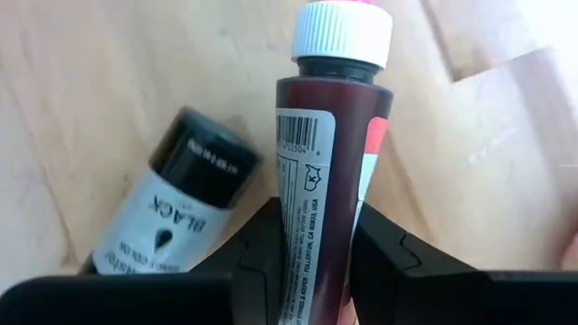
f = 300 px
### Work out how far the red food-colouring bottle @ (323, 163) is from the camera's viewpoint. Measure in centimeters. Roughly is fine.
8 centimeters.

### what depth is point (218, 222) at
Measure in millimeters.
107 millimeters.

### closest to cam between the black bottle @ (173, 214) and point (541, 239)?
The black bottle @ (173, 214).

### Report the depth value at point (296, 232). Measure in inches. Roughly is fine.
3 inches.

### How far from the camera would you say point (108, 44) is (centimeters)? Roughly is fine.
13 centimeters.

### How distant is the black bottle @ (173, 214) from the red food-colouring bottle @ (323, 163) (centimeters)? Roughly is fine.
5 centimeters.

